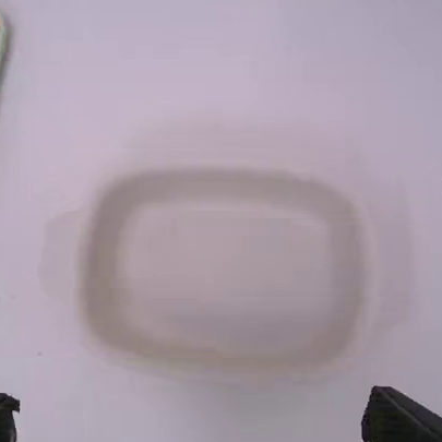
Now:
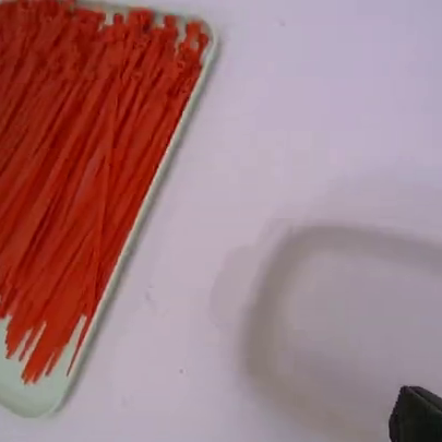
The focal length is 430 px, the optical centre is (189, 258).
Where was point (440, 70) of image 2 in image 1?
[214, 21]
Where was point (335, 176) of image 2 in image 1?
[144, 132]
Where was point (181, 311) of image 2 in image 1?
[26, 296]
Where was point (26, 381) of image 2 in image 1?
out of view
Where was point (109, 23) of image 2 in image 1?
out of view
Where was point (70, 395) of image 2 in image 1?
out of view
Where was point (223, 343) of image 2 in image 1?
[73, 315]
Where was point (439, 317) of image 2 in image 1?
[257, 237]
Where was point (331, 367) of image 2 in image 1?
[176, 307]
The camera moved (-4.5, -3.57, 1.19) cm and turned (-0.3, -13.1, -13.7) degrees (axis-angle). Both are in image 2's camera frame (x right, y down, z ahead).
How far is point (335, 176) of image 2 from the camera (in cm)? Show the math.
Same point in image 1: (144, 132)
Lens distortion: small
Without the rotation = (144, 132) rotated by (0.3, 13.1, 13.7) degrees = (274, 133)
Parallax in x = 274 − 335 = -61 px
Pixels from centre = 274 − 189 = 85 px
Depth = (focal length × move right − pixels from centre × move ahead) ÷ parallax = (430 × (-4.5) − 85 × 1.19) ÷ (-61) = (-1935 − 101.15) ÷ (-61) = -2036.15 ÷ (-61) = 33.4 cm
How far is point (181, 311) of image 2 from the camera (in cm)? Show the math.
Same point in image 1: (26, 296)
Lens distortion: small
Without the rotation = (26, 296) rotated by (0.3, 13.1, 13.7) degrees = (127, 266)
Parallax in x = 127 − 181 = -54 px
Pixels from centre = 127 − 189 = -62 px
Depth = (focal length × move right − pixels from centre × move ahead) ÷ parallax = (430 × (-4.5) − (-62) × 1.19) ÷ (-54) = (-1935 − (-73.78)) ÷ (-54) = -1861.22 ÷ (-54) = 34.5 cm
